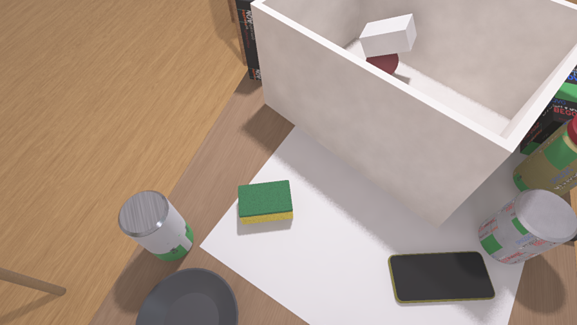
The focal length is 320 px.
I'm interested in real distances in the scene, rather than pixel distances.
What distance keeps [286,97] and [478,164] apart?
33.7 centimetres

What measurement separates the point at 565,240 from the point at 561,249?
0.13 meters

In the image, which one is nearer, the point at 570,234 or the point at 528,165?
the point at 570,234

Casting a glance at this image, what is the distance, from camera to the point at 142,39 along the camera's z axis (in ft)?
6.00

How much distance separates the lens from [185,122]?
4.890 feet

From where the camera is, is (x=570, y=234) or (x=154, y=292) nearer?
(x=570, y=234)

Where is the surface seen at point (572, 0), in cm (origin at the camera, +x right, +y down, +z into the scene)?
(164.4, -93.9, 186.2)

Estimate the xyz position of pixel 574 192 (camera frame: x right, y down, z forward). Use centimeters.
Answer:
(109.6, 11.5, 123.0)

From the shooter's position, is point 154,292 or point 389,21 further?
point 389,21

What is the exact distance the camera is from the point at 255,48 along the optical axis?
0.64 meters

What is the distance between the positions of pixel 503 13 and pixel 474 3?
0.161ft

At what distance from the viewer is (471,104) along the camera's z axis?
645mm

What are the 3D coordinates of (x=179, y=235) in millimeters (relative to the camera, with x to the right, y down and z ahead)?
(-157, 105, 465)

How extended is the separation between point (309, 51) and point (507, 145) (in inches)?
10.74

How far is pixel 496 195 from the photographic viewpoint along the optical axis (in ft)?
1.78

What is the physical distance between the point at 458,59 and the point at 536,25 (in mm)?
137

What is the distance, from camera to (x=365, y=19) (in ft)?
2.34

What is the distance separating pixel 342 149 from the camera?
0.57m

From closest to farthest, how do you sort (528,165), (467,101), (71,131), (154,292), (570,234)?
(570,234) < (154,292) < (528,165) < (467,101) < (71,131)

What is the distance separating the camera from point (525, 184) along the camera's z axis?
524mm

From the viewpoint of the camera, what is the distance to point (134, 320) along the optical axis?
1.517ft

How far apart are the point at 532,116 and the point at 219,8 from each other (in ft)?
6.43

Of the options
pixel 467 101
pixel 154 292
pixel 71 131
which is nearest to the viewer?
pixel 154 292
